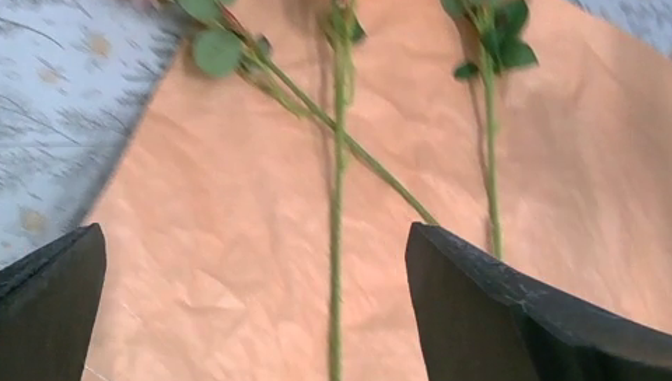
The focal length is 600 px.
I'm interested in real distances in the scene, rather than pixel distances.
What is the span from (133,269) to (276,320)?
0.312 ft

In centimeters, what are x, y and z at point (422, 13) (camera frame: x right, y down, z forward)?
(7.6, -15.9, 54.6)

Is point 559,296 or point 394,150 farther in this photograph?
point 394,150

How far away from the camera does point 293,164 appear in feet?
1.38

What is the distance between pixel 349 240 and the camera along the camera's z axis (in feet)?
1.38

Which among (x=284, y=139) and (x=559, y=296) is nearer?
(x=559, y=296)

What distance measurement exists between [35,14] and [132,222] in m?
0.17

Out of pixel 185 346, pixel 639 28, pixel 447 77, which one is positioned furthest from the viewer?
pixel 639 28

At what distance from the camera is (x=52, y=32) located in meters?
0.38

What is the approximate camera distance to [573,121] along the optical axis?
54.3 cm

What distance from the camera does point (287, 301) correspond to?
0.38 m

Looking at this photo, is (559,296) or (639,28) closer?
(559,296)

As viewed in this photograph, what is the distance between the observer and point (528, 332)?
0.09 m

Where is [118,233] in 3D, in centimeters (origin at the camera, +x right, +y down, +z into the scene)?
(-12.2, 2.4, 32.8)

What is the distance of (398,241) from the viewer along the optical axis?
1.449 ft

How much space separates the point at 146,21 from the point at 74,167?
0.12 meters

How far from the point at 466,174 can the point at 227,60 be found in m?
0.21

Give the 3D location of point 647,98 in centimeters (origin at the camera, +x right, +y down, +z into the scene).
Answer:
(28.8, -8.7, 59.3)

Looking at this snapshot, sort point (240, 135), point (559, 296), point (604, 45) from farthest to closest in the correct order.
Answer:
point (604, 45), point (240, 135), point (559, 296)

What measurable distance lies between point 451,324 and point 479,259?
0.52 inches

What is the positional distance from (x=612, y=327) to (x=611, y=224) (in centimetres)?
47.9

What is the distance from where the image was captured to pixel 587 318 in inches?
3.60

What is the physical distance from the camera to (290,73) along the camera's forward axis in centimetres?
45.3
